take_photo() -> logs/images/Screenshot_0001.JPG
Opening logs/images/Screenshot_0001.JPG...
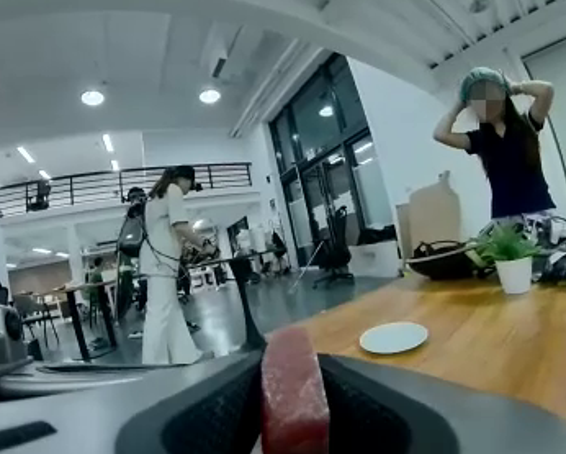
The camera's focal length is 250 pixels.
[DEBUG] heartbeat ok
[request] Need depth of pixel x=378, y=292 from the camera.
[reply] The camera is separated from pixel x=378, y=292 by 0.94 metres.
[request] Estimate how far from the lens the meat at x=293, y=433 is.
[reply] The distance between the lens and the meat at x=293, y=433 is 0.07 metres.
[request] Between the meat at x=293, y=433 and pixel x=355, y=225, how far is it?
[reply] A string stretched from pixel x=355, y=225 to the meat at x=293, y=433 would measure 4.53 metres.
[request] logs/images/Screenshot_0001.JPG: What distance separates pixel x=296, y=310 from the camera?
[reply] The z-distance from the camera to pixel x=296, y=310 is 2.81 metres.
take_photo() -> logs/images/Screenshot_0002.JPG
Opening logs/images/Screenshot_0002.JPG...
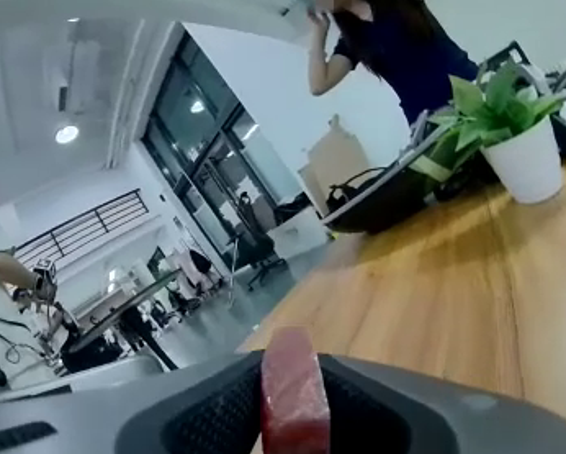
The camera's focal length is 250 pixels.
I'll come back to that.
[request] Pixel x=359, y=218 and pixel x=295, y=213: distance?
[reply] Pixel x=359, y=218 and pixel x=295, y=213 sit about 2.93 metres from each other.
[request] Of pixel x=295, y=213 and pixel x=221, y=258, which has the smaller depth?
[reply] Comparing how far pixel x=295, y=213 and pixel x=221, y=258 are from the camera, the nearer is pixel x=295, y=213.
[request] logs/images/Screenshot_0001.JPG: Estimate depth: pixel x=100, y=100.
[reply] Pixel x=100, y=100 is at a depth of 4.45 metres.
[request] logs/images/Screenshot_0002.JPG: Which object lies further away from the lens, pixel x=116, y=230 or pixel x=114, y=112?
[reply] Comparing pixel x=116, y=230 with pixel x=114, y=112, the object at greater depth is pixel x=116, y=230.
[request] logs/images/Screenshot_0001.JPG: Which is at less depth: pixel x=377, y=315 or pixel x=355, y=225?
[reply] Out of pixel x=377, y=315 and pixel x=355, y=225, closest to the camera is pixel x=377, y=315.
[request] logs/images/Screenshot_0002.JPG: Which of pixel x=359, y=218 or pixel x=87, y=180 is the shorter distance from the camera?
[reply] Of pixel x=87, y=180 and pixel x=359, y=218, the one nearer the lens is pixel x=359, y=218.
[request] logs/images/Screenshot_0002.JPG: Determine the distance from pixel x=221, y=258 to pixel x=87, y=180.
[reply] The segment joining pixel x=221, y=258 and pixel x=87, y=180 has a length of 3.73 metres.
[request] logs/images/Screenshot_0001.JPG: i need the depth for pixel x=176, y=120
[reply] Measured from the camera, pixel x=176, y=120 is 5.81 metres away.
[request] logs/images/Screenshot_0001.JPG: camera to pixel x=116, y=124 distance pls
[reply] The range from the camera to pixel x=116, y=124 is 5.09 metres.
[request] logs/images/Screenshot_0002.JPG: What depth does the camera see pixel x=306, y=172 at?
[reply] The distance between the lens and pixel x=306, y=172 is 3.26 metres.
